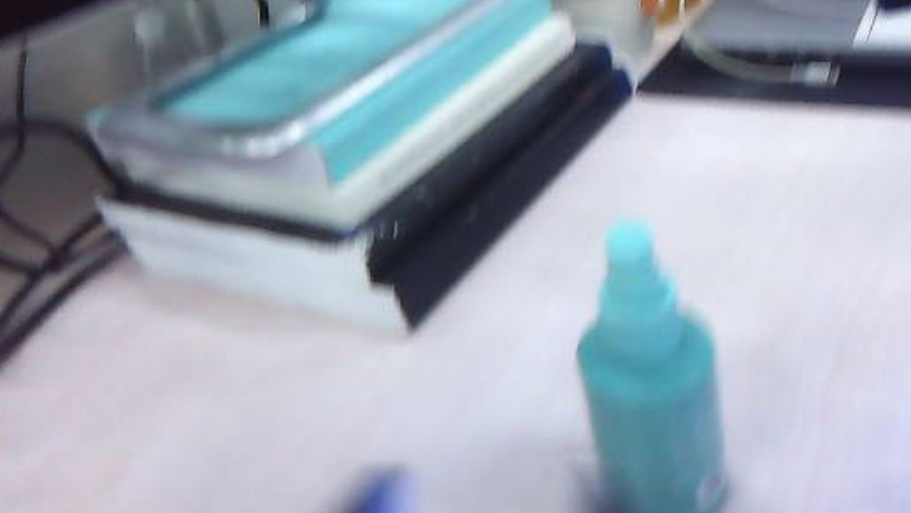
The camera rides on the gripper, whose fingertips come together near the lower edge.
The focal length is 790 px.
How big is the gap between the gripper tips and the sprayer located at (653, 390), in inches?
The separation between the fingertips and the sprayer located at (653, 390) measures 6.4 inches.
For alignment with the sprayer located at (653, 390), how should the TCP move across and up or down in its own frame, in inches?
The in-plane displacement from the gripper axis to the sprayer located at (653, 390) amounts to 1.4 inches to the right and 4.0 inches down.
